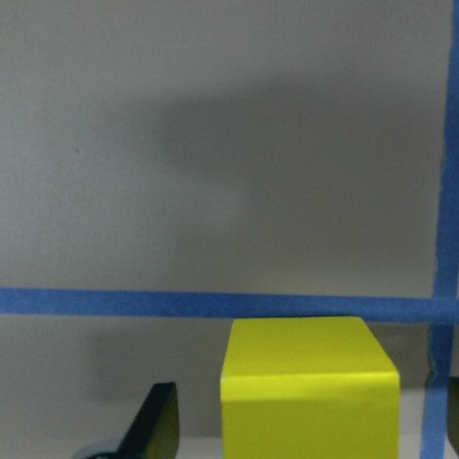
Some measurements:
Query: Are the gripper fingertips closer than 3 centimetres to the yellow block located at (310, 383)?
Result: no
